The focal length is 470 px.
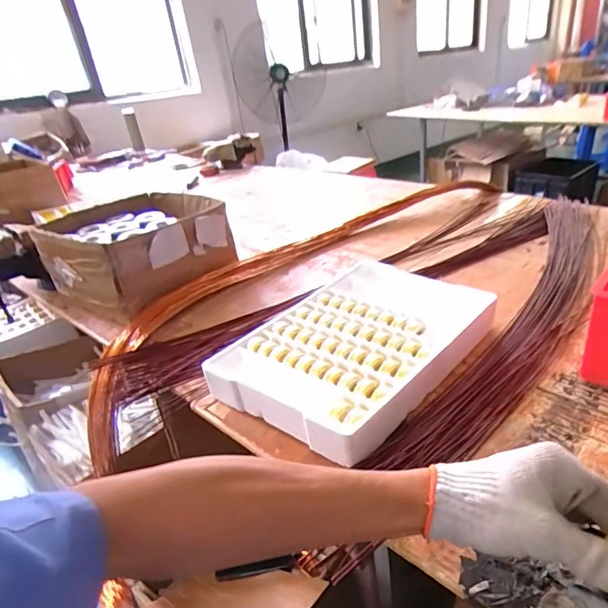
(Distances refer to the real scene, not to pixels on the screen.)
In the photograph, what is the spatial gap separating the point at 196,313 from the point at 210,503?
75.5 cm

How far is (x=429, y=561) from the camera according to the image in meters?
0.45

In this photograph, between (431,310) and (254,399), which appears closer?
(254,399)

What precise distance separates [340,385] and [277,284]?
1.634 feet

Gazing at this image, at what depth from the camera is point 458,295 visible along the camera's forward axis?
795 millimetres

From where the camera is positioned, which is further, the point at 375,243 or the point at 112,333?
the point at 375,243

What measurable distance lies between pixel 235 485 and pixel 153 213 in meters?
1.06

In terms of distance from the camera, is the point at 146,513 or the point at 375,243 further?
the point at 375,243

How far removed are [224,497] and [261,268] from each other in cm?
86.4

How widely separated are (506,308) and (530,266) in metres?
0.18

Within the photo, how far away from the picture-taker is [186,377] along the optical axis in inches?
32.84

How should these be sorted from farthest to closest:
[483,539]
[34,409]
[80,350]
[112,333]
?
[80,350], [34,409], [112,333], [483,539]

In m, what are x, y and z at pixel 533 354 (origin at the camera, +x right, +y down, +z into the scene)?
(0.367, 0.080, 0.716)

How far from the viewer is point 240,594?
35.14 inches

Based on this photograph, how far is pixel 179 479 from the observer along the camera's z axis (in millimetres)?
335

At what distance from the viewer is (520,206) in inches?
53.05

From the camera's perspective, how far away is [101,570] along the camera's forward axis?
30.8 cm

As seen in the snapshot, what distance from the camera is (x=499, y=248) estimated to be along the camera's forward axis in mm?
1120

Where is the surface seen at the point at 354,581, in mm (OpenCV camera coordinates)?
(102, 570, 912)

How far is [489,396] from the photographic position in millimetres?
658

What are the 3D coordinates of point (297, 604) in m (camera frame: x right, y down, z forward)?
(-0.013, 0.552, 0.822)

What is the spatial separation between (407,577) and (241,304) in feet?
2.33

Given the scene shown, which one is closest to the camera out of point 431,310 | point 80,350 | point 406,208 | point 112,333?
point 431,310
